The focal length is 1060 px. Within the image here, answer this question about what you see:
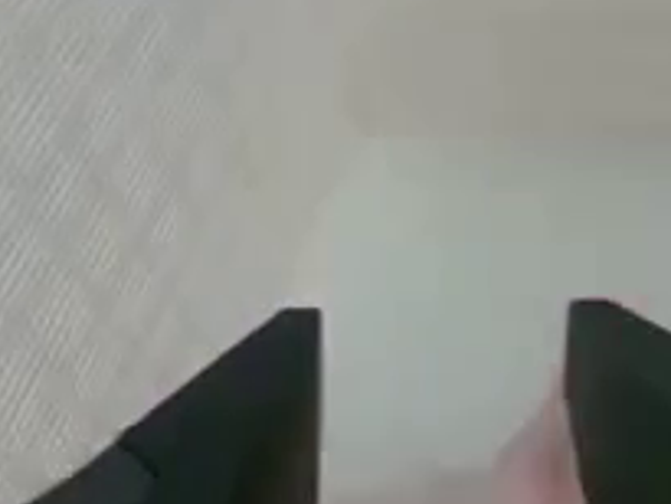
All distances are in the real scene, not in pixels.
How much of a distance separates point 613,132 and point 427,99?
0.076 metres

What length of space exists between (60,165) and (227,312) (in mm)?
98

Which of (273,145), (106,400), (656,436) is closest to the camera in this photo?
(656,436)

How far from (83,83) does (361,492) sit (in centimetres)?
16.3

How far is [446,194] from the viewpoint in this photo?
42.9 centimetres

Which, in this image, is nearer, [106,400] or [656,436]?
[656,436]

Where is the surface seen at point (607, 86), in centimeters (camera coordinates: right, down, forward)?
(10.5, -6.4, 40.5)

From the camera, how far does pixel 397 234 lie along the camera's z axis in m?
0.423

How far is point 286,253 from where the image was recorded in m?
0.398

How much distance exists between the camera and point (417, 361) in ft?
1.259

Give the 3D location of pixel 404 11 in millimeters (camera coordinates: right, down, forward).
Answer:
(27, -94, 406)

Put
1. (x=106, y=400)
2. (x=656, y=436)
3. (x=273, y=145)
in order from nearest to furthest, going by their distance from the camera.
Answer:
(x=656, y=436)
(x=106, y=400)
(x=273, y=145)

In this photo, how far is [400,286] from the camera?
0.406 meters

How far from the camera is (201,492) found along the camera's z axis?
6.6 centimetres

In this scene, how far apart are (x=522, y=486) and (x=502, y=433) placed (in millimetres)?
28

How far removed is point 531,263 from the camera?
1.300ft

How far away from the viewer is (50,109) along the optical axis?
0.275 meters

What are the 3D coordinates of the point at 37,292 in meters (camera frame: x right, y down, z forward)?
(-0.075, 0.010, 0.271)

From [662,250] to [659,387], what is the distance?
1.037 ft

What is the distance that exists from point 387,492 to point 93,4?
181mm

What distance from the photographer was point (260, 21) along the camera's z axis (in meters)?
0.367
